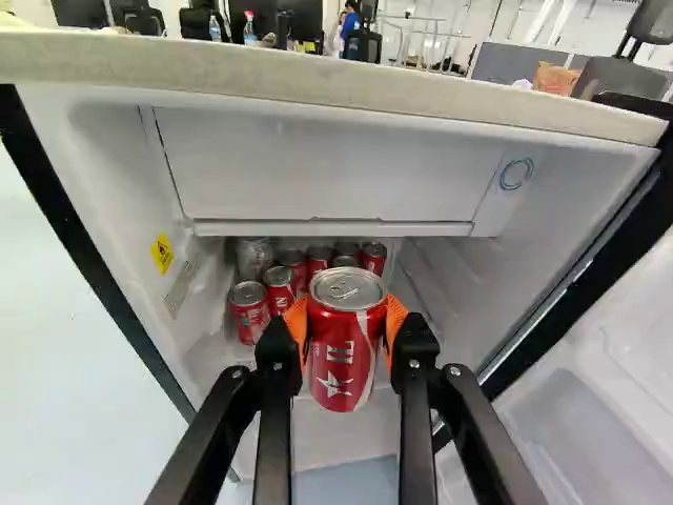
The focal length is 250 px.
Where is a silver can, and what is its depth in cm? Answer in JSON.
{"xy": [253, 249], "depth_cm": 41.2}
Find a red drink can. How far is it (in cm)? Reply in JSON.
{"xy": [374, 253], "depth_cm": 51.3}
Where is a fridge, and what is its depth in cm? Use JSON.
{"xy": [510, 213], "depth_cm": 32.2}
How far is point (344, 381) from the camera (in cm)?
18.7
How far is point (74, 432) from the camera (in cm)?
60.2
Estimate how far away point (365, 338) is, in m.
0.17
